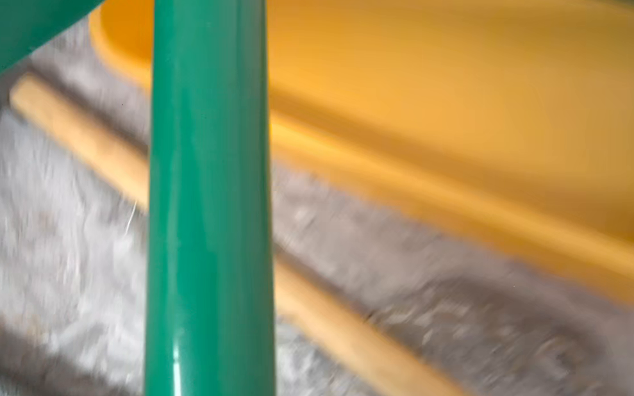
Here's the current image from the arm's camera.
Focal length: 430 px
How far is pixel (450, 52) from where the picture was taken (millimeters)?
306 mm or so.
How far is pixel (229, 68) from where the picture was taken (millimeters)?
69 mm or so.
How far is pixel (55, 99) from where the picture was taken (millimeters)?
271 mm or so.
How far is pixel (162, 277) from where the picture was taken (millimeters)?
59 mm or so.
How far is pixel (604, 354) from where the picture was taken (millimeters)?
241 mm or so.
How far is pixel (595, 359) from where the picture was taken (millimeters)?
240 mm or so.
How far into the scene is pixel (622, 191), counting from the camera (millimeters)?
About 268 mm.
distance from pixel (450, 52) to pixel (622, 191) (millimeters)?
I'd say 117 mm.
